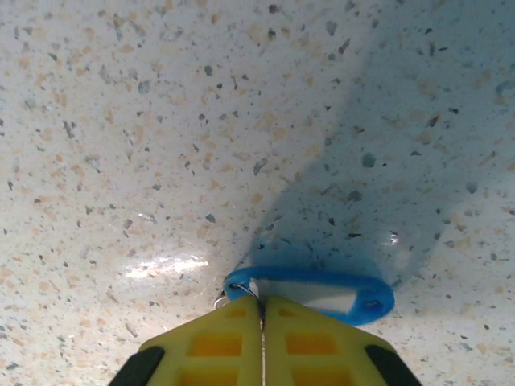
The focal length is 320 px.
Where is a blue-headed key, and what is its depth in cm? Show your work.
Position in the image: (323, 277)
Edge pixels: (223, 284), (394, 304)
Size in pixels = √((394 - 223)² + (304 - 284)²) = 172 px
Real size ≈ 5.0 cm
Depth = focal length · real size / size in pixels = 320 · 5.0 / 172 = 9.3 cm
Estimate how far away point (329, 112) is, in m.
0.079
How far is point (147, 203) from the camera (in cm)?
9.2
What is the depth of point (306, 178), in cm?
8.5
